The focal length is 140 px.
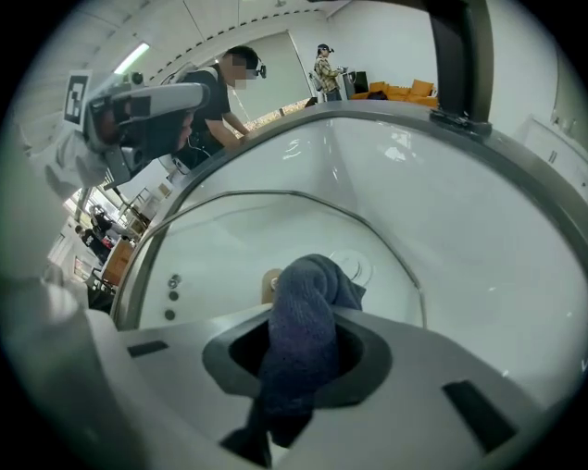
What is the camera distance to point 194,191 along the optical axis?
0.229 meters

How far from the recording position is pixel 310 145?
0.234 m

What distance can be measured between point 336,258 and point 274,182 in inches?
7.07

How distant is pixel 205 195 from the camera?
0.239 metres

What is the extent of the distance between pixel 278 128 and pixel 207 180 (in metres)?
0.169

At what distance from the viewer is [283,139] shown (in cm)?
23.2

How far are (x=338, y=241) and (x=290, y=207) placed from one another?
0.113 metres

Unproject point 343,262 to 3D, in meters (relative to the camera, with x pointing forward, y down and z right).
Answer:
(0.200, 0.041, 0.073)

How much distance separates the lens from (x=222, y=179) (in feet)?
0.811

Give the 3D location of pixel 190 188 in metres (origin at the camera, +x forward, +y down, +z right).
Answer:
(0.223, -0.087, -0.195)

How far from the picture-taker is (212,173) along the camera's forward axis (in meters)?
0.243

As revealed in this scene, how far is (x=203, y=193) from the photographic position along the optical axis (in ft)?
0.778

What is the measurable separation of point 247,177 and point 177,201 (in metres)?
0.136

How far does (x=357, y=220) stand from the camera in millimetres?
227

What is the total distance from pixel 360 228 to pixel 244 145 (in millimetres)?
261

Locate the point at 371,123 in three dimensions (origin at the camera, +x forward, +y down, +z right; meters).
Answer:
(0.136, -0.145, 0.099)

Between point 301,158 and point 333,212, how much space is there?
120mm

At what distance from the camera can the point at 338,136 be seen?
20.0cm
